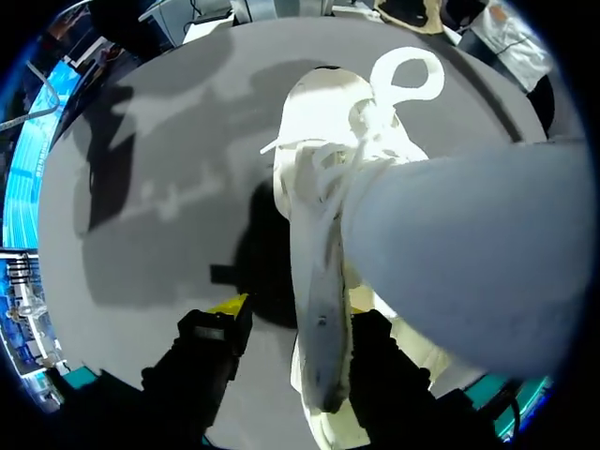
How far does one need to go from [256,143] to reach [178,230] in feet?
0.352

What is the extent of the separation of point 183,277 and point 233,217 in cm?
7.6

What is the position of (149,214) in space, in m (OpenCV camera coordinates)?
(-0.149, -0.011, 0.166)

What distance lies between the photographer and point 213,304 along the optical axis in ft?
0.520

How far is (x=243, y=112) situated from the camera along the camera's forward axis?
6.64 inches

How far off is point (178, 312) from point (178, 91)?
25.7 cm

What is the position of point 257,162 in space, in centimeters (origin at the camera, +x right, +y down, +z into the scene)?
(-3.2, -5.4, 16.4)

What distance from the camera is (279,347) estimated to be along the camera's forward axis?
0.504 feet

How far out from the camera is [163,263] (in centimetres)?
16.3

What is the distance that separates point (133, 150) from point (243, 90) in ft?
0.503

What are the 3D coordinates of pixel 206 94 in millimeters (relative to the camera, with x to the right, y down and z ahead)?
(-98, -147, 173)

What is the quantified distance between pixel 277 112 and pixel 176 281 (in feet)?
0.616

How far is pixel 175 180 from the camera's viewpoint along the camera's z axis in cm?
16.7

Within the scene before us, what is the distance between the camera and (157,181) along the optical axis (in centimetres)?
16.8

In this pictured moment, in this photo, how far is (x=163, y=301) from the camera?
0.160m

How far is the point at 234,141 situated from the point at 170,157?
2.93 inches

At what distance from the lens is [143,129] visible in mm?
174

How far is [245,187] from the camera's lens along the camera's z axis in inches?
6.43
